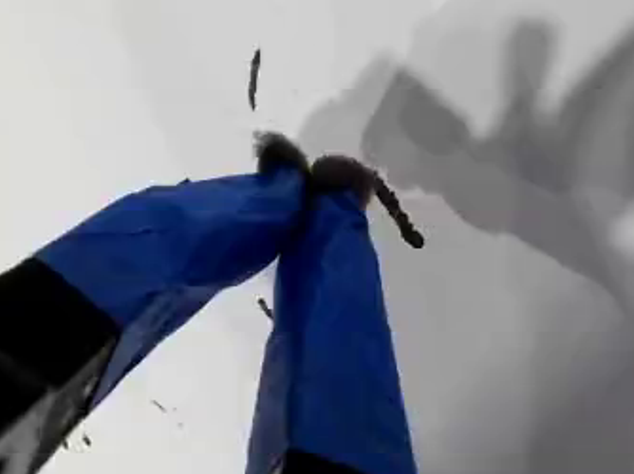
**Compute the depth of the spot at [63, 78] in camera coordinates. (Unit: cm)**
The depth is 23.8 centimetres.

**Tell me the distance from the viewpoint to the spot at [500, 325]. (Unit: cm)**
Around 17.9 centimetres.

**Tell me the distance from the viewpoint to the spot at [38, 18]. (Unit: cm)**
The depth is 23.9 centimetres.

**Between the spot at [522, 342] and the spot at [147, 23], which is at greater depth?**
I think the spot at [147, 23].

